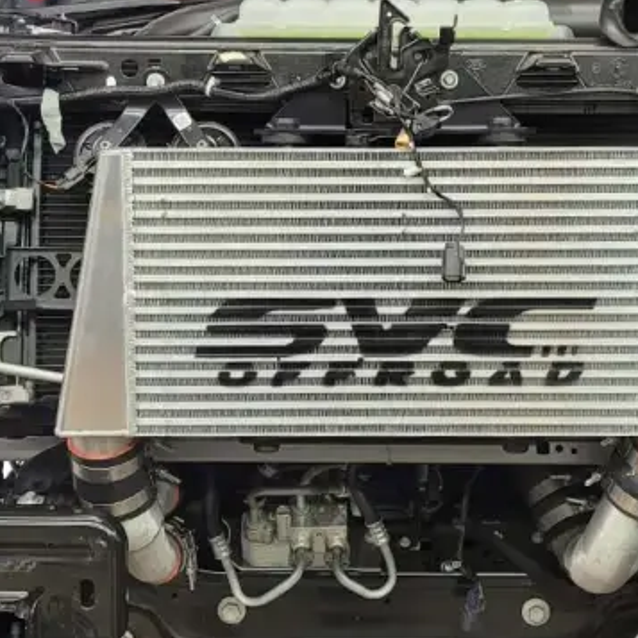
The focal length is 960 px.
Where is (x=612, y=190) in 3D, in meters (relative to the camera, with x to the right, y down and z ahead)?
(0.47, -0.21, 1.51)

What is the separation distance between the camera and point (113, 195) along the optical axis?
5.09ft

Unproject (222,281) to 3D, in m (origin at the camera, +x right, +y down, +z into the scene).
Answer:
(-0.15, -0.06, 1.57)

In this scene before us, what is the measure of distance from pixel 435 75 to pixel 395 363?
50cm

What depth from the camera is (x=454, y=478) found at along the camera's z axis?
2078 millimetres

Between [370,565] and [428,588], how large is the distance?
131 millimetres

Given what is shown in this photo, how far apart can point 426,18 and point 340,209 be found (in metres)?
0.53

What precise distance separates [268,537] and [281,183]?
77cm

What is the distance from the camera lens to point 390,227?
154 cm

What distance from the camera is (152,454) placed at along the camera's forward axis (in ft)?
5.73

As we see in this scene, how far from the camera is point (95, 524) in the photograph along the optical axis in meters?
1.64

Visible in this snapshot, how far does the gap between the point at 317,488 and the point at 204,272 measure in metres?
0.56

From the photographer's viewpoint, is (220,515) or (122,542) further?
(220,515)

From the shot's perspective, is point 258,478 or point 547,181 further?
point 258,478

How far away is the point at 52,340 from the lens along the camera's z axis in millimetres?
1905

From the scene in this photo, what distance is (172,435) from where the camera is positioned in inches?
63.0

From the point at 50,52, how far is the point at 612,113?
1.04 metres

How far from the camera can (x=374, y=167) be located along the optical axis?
60.4 inches

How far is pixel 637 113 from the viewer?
70.3 inches

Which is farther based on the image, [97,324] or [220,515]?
[220,515]

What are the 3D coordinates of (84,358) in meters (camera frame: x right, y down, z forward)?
(-0.37, 0.06, 1.57)
